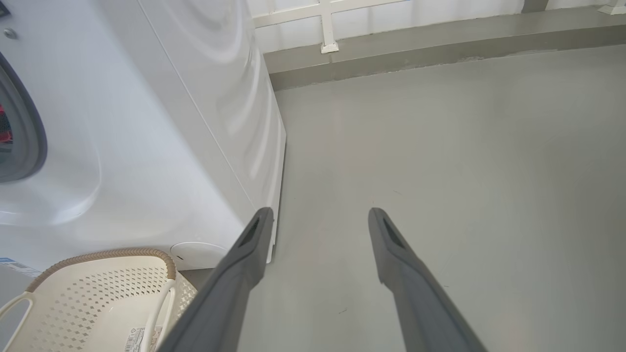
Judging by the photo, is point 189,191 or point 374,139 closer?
point 189,191

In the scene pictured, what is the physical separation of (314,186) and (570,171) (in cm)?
60.4

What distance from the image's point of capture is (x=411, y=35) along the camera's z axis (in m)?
1.006

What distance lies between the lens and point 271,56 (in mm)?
1116

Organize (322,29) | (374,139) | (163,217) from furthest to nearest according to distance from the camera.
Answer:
(322,29) > (374,139) > (163,217)

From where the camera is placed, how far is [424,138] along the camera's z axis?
0.680 meters

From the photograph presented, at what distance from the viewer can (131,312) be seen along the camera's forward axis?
0.488 m

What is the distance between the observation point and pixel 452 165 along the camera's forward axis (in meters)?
0.603

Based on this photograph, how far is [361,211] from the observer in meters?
0.557

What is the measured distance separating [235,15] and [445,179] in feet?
1.849

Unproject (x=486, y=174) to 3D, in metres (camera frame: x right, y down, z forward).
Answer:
(0.416, -0.049, 0.564)

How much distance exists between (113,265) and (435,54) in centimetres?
117.9

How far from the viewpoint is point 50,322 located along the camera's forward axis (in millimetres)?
404

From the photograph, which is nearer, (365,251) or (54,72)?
(54,72)

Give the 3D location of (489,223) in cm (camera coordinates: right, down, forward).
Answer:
(36.5, 5.7, 48.6)

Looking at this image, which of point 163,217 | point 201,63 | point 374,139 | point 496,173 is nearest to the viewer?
point 201,63

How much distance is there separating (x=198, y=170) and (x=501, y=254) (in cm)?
53.4

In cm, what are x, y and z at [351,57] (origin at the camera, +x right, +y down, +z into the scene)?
(15.8, -55.1, 95.5)

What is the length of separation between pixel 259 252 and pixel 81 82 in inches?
9.51

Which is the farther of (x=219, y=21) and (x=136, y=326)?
(x=136, y=326)

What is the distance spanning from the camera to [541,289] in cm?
39.2

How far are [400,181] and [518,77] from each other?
65.7cm

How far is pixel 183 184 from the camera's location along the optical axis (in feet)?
0.972
